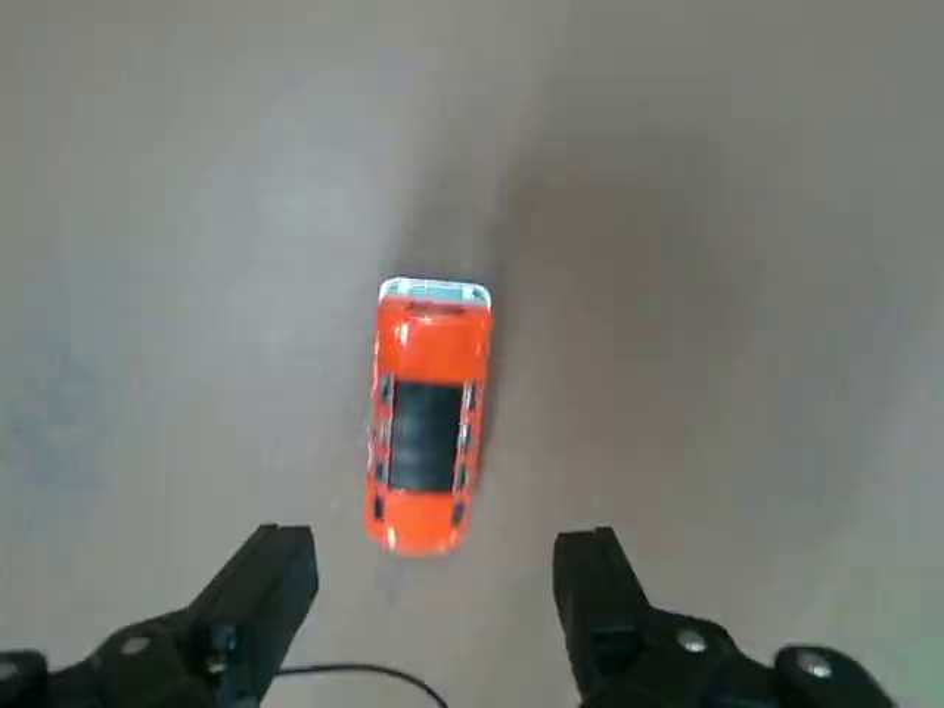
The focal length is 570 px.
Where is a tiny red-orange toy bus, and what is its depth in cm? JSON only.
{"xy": [434, 323], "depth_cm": 23.0}
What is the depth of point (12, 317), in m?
0.264
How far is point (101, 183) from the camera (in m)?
0.250
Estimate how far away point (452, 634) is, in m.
0.329
